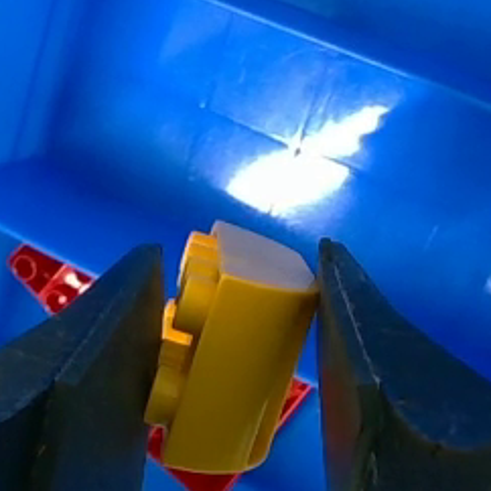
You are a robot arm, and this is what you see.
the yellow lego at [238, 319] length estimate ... 41 millimeters.
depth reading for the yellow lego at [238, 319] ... 123 millimeters.
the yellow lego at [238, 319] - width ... 22 millimeters.
